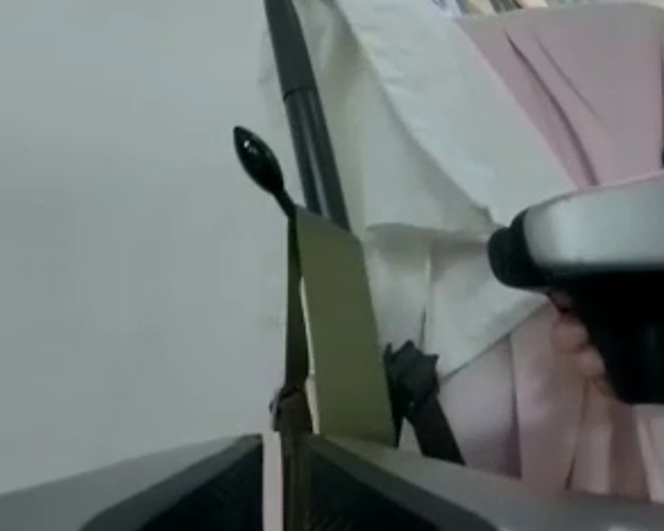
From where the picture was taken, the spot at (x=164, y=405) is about twenty-eight centimetres away.
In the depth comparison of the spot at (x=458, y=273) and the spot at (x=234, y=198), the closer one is the spot at (x=458, y=273).
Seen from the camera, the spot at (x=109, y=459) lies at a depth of twenty-four centimetres.
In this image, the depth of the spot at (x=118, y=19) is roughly thirty-two centimetres.
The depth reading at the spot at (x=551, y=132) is twenty-two centimetres.
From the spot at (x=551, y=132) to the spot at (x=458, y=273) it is twelve centimetres.
